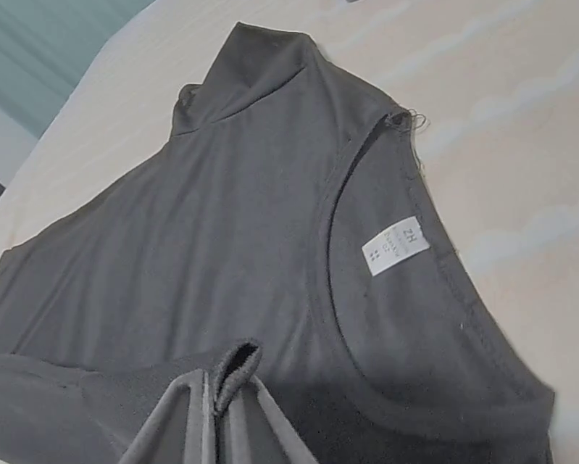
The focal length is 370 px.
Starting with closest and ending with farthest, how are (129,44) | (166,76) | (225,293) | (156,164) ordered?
(225,293) → (156,164) → (166,76) → (129,44)

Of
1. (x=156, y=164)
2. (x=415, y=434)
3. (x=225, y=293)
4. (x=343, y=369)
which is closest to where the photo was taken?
(x=415, y=434)

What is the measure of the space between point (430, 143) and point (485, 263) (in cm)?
8.0

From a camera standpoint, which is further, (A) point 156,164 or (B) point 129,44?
(B) point 129,44

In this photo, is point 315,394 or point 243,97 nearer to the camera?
point 315,394

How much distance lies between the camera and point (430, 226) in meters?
0.18

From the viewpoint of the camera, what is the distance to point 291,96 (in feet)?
1.00

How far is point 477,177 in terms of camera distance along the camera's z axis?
0.625ft

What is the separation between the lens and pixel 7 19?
4.771ft

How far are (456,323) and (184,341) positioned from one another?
157mm

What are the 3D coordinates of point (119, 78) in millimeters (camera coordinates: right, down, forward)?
(-378, -345, 743)

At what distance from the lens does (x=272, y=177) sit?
0.27 m

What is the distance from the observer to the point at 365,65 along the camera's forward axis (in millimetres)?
281

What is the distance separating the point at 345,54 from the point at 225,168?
14.2cm

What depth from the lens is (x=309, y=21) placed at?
0.37 metres

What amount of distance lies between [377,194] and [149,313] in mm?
178

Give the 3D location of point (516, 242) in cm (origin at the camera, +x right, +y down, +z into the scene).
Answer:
(10.4, 0.7, 16.5)

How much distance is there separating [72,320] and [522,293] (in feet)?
1.14

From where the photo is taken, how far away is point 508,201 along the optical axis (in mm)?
176

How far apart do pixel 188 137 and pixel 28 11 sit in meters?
1.94

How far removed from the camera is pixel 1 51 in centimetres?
161.4

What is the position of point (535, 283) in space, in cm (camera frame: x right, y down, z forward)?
(10.6, 2.3, 15.2)

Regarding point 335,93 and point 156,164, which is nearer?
point 335,93
